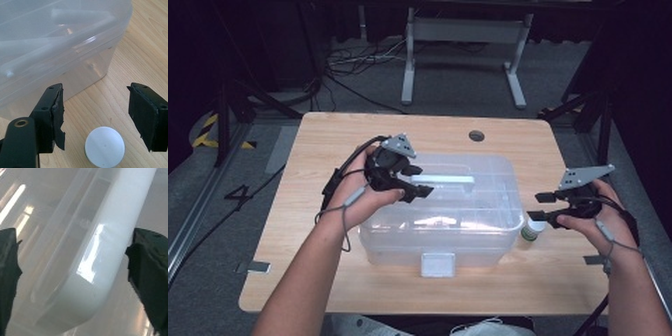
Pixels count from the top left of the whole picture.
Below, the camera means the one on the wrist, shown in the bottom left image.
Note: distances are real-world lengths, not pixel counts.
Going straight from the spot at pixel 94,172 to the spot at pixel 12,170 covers 128 mm.
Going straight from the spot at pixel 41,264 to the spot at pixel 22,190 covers 124 mm.
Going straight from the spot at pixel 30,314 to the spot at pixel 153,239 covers 213 mm.
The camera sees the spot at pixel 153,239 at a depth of 105 mm.
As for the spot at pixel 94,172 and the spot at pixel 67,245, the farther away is the spot at pixel 94,172.
